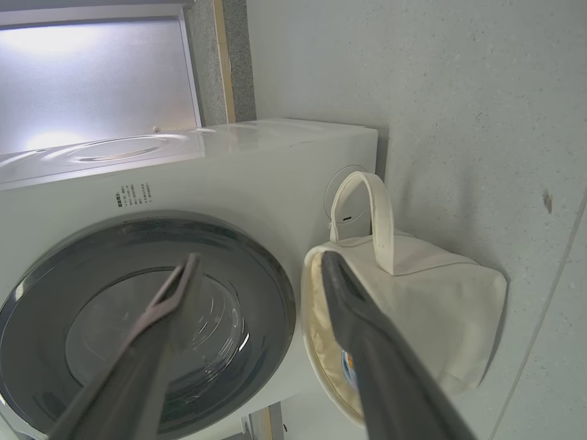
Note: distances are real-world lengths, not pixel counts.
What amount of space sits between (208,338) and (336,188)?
1.202 ft

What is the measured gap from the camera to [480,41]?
1.398 ft

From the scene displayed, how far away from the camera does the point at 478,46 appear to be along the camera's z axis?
0.43 meters

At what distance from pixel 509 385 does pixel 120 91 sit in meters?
1.38

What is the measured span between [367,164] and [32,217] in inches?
19.73

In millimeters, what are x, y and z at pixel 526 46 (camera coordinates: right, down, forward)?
(279, -208, 376)

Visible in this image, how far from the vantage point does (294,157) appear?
46.6 cm

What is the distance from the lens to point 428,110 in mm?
531

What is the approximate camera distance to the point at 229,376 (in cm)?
58.5

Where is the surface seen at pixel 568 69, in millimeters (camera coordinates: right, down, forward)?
(298, -163, 342)

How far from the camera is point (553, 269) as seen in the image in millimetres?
391

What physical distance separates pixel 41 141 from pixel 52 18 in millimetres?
424

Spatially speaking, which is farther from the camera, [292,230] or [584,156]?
[292,230]

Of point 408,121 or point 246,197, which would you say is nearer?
point 246,197

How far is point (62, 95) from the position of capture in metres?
1.01

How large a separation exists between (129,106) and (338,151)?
1.01 meters

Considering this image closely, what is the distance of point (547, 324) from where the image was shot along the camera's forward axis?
1.336ft

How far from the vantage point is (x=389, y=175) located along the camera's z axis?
0.62 meters

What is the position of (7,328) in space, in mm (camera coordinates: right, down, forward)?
(-373, 143, 346)

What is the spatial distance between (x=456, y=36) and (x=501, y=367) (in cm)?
49.7

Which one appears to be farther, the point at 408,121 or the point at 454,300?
the point at 408,121
